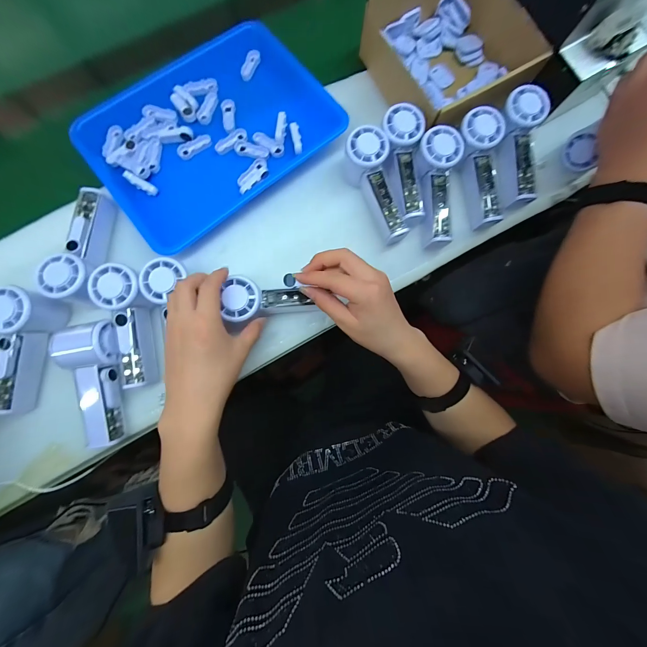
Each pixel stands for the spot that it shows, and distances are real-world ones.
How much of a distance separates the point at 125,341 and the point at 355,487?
334mm

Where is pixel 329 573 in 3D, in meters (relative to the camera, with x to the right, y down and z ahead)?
(0.005, 0.204, 0.223)

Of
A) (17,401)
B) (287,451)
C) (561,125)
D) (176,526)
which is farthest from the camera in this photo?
(287,451)

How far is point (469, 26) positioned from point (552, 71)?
0.165 m

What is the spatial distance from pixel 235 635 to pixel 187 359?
224 mm

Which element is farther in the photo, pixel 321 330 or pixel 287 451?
pixel 287 451

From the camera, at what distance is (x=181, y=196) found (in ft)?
1.324

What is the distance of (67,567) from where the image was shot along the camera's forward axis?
407mm

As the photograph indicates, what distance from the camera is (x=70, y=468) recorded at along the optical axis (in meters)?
0.360

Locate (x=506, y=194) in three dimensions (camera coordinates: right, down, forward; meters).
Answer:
(0.274, -0.194, 0.407)

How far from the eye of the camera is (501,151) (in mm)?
412

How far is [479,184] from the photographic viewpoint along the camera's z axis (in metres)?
0.388

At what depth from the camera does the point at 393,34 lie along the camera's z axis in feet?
1.404

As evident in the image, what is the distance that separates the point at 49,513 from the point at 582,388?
905 mm

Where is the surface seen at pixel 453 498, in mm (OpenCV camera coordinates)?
(118, 158, 246)

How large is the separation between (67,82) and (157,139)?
0.463m

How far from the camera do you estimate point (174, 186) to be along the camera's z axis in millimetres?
404

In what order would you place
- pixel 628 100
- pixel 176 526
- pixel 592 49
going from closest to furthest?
pixel 176 526
pixel 628 100
pixel 592 49

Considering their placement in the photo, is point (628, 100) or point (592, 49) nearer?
point (628, 100)

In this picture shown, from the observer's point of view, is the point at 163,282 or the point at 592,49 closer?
the point at 163,282

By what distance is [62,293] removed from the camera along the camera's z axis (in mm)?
330

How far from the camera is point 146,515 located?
260 mm

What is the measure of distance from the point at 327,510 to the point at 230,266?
34.6cm
